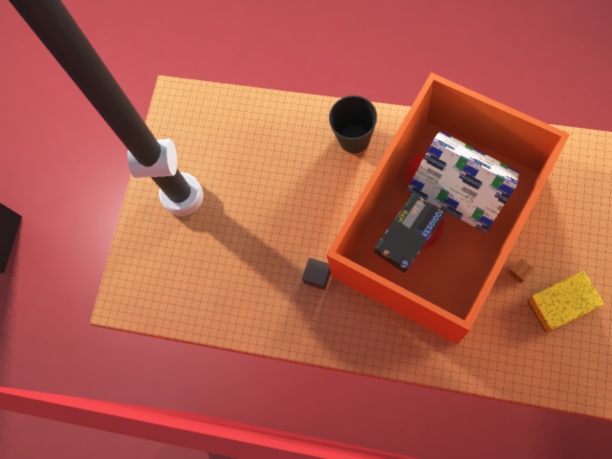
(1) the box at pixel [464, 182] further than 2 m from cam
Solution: no
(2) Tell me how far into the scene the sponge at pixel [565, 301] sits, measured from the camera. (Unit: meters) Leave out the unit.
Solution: 1.20
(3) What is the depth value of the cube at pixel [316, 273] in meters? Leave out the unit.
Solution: 1.26
